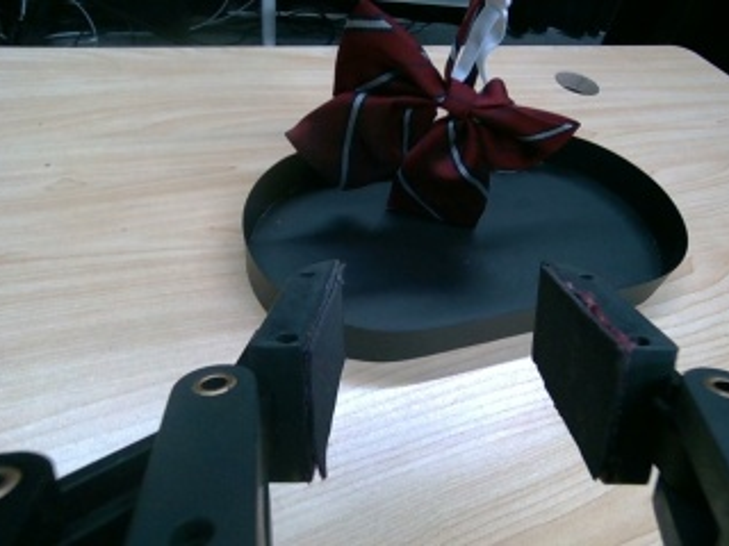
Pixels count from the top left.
Relative to the camera, pixel (64, 94) sits at a depth of 0.38 metres.
Comparing how far pixel (39, 422) and pixel (178, 217) are from the camera, the nearer is pixel (39, 422).
From where the picture was taken, pixel (76, 155) is about 0.34 metres away.
The distance from the camera to pixel (470, 103) comes out to 0.25 metres.
